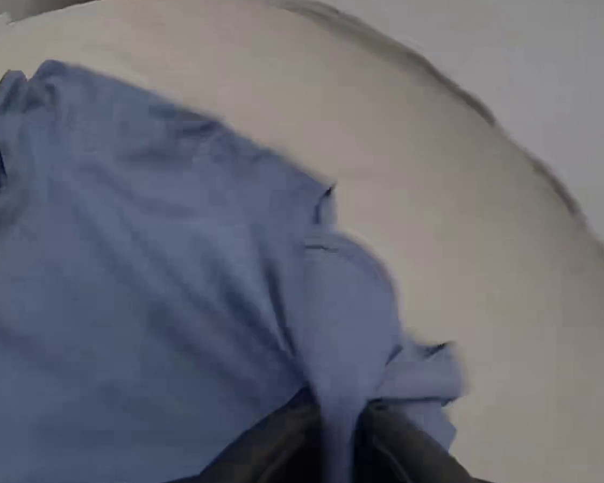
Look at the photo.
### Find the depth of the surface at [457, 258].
31 cm

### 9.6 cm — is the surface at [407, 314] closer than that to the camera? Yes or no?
no

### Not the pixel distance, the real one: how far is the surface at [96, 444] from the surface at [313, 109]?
39 cm

